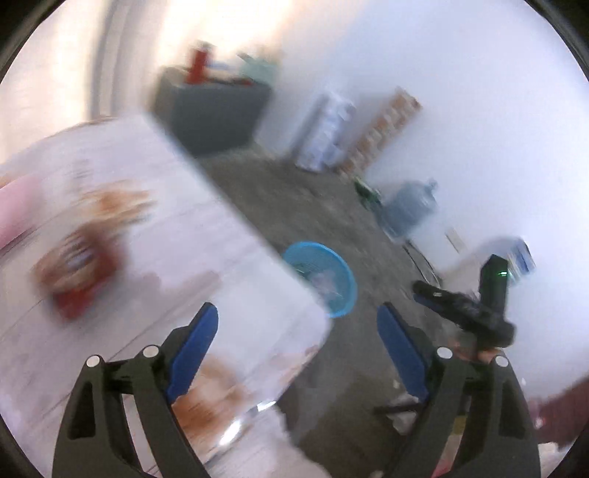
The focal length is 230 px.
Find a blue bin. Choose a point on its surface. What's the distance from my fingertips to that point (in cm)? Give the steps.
Where the fingertips would meet: pixel (294, 305), depth ~ 13.1 cm
Blue bin: pixel (309, 259), depth ~ 71.1 cm
Forward = object depth - fingertip depth = 71.1 - 13.1 = 58.0 cm
Right of the fingertips ~ 4.8 cm
Down from the fingertips ~ 0.6 cm
Total distance = sqrt(forward**2 + right**2 + down**2) = sqrt(58.0**2 + 4.8**2 + 0.6**2) = 58.2 cm
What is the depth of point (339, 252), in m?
1.04
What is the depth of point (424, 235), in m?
1.40
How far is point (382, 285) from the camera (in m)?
1.05
